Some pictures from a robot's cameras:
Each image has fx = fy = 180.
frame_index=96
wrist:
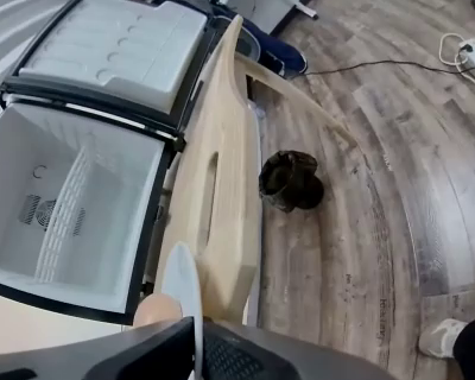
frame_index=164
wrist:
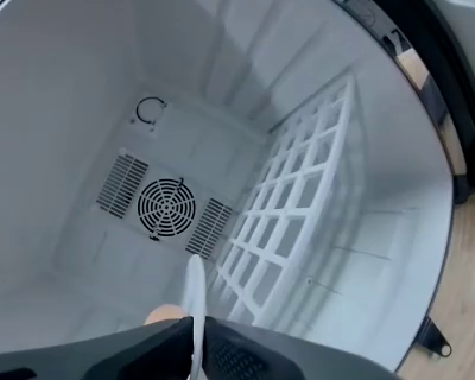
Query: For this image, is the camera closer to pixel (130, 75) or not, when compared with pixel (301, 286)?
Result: Yes
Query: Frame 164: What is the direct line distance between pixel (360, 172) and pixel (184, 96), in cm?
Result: 28.1 cm
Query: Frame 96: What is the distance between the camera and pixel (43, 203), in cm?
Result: 32.7 cm
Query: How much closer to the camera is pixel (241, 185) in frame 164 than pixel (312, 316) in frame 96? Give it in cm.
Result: 38.0 cm
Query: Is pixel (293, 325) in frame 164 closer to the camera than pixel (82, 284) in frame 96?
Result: Yes
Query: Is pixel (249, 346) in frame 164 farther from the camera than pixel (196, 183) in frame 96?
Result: No
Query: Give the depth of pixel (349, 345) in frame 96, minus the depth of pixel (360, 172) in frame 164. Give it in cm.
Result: 23.0 cm
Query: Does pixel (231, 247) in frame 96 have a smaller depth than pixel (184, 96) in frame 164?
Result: Yes
